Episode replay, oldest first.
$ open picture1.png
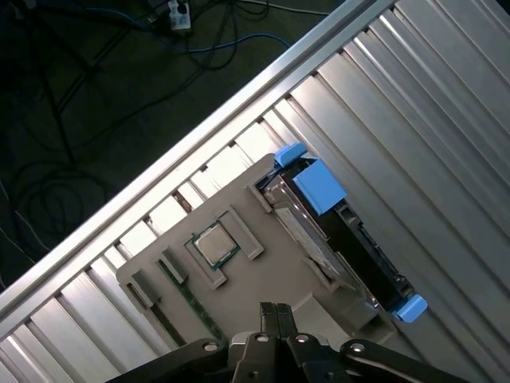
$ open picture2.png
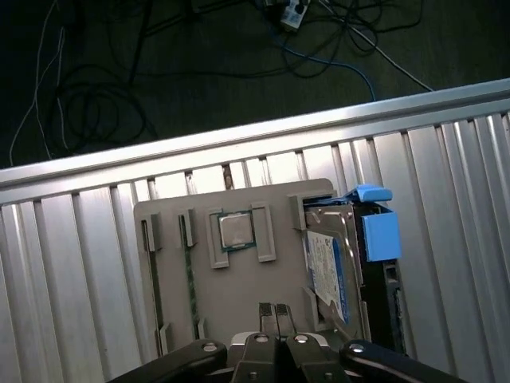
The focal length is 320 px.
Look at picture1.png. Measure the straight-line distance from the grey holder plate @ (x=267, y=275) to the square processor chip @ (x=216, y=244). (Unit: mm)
Around 62 mm.
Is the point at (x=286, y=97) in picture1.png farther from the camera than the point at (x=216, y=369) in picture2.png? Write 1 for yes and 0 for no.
1
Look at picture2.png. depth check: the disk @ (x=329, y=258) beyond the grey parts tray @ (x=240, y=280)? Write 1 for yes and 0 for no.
0
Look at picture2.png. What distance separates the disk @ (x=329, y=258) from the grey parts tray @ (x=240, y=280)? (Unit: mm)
Around 115 mm.
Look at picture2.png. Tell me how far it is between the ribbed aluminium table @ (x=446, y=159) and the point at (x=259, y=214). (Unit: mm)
Around 216 mm.
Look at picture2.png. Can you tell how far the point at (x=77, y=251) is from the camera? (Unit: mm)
Around 321 mm.
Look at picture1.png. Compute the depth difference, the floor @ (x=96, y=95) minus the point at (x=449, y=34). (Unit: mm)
Around 795 mm.
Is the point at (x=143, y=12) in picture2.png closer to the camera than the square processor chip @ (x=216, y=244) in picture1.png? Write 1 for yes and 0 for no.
0
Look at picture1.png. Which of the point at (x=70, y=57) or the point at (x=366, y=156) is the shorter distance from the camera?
The point at (x=366, y=156).
